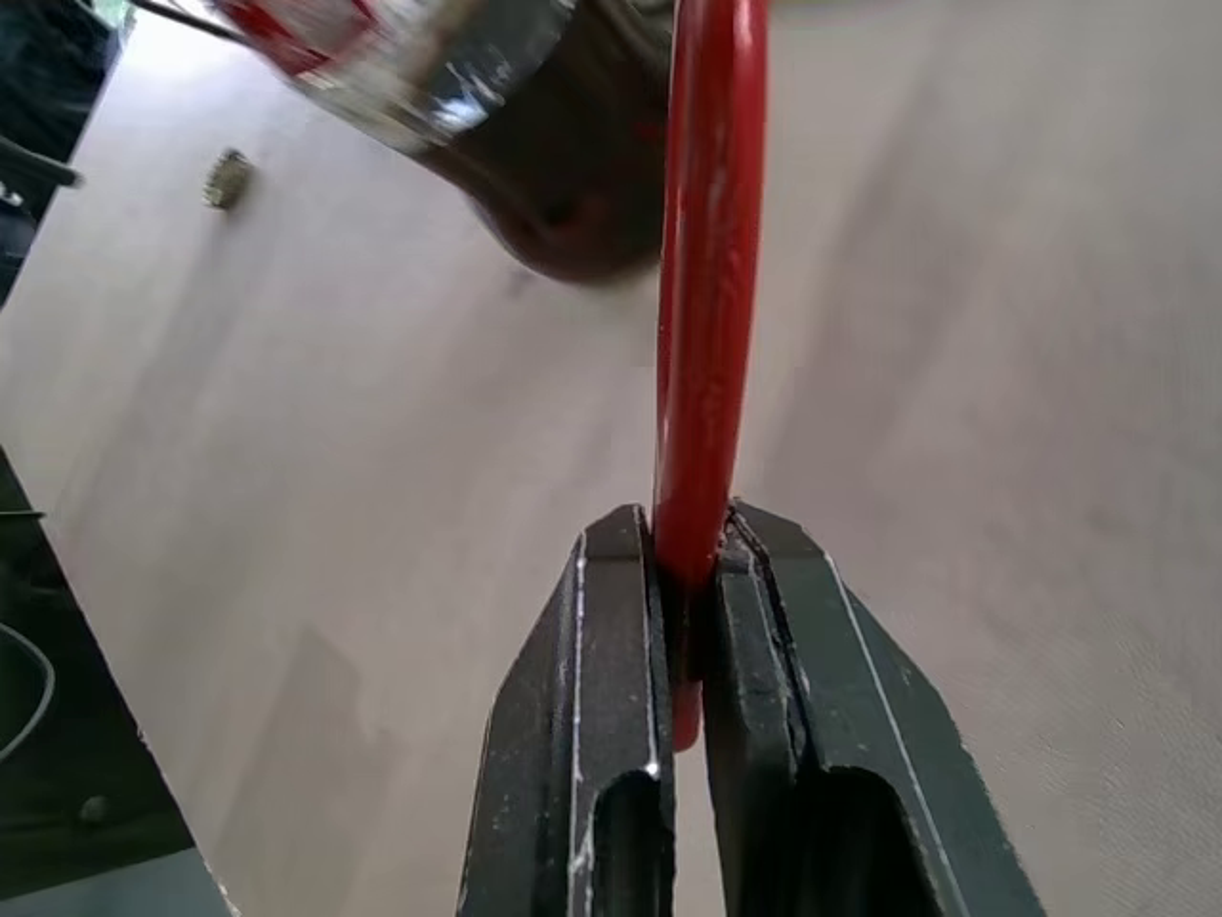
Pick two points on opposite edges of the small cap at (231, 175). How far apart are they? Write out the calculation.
Real size ≈ 2.9 cm
Edges: (210, 207), (245, 155)
Size in the image = √((245 - 210)² + (207 - 155)²) = 63 px
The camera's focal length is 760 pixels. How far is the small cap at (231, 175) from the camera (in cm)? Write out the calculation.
Depth = focal length × real size / size in the image = 760 × 2.9 / 63 = 35.0 cm
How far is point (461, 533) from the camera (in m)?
0.179
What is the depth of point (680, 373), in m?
0.067
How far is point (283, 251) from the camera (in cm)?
28.5
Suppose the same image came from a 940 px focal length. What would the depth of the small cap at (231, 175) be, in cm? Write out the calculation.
Depth = focal length × real size / size in the image = 940 × 2.9 / 63 = 43.3 cm
